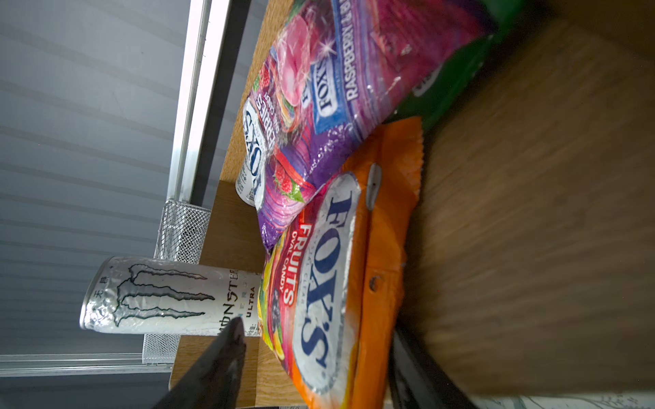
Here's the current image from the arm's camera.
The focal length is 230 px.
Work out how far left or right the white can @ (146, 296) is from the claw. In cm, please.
13.1 centimetres to the left.
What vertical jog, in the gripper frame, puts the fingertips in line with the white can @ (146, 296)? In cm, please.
5.8 centimetres down.
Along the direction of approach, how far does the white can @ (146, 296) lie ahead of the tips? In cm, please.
Around 6.9 centimetres.
